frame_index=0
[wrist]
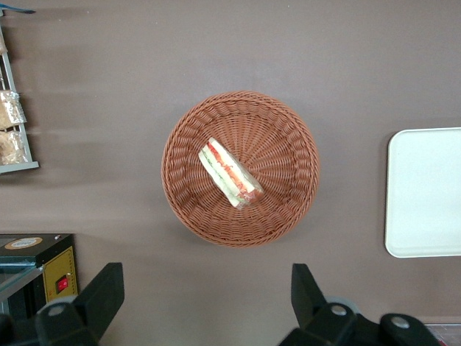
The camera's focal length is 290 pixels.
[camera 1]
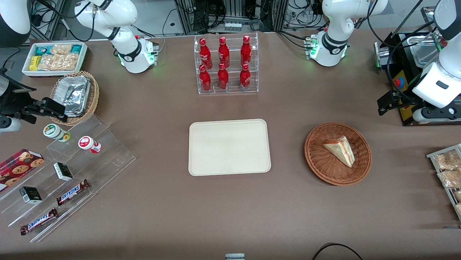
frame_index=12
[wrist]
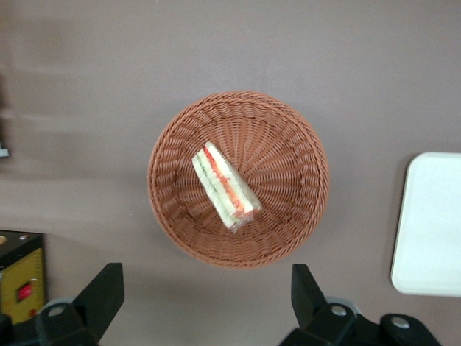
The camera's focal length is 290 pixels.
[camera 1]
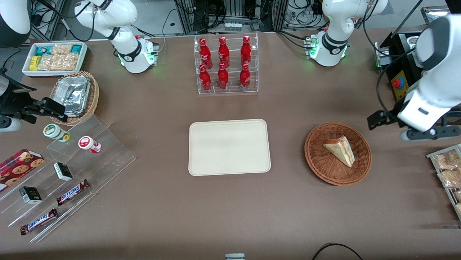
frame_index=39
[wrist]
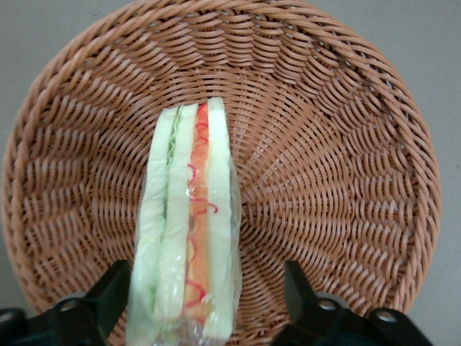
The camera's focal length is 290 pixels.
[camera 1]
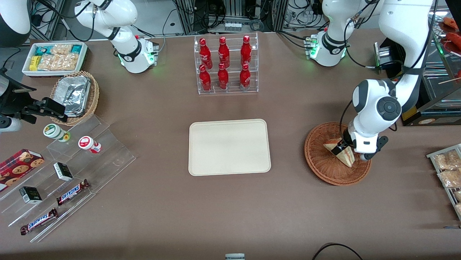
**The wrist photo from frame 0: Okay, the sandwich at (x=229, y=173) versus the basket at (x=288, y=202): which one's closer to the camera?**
sandwich

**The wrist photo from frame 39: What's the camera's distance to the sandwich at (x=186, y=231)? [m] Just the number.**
0.139

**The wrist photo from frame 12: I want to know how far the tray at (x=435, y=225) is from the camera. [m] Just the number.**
0.515

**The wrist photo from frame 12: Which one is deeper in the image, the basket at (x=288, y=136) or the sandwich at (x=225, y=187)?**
basket

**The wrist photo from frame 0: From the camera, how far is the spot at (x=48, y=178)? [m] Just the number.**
0.599

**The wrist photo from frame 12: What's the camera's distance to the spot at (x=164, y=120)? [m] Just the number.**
0.503

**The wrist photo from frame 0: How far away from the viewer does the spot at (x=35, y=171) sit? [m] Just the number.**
0.598

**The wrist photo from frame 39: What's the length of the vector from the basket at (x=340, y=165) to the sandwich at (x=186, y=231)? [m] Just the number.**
0.143

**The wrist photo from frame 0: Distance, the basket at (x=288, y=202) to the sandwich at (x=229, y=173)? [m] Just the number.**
0.152

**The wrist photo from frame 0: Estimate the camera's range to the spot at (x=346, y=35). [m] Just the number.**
0.545

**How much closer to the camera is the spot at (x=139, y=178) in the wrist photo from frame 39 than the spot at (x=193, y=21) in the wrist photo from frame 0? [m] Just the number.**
0.319

